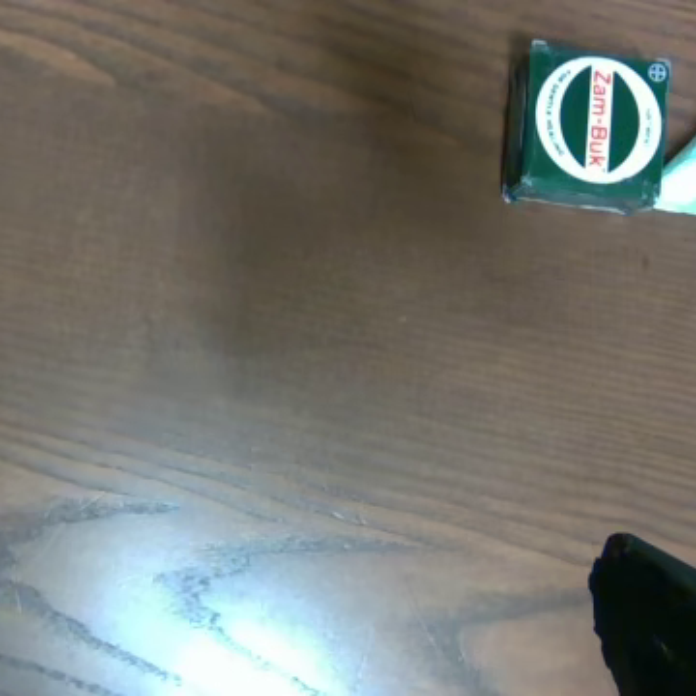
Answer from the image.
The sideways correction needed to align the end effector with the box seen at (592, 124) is 0.128 m to the right.
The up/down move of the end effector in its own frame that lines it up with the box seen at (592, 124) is 0.041 m up.
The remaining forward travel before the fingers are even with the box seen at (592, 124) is 0.206 m.
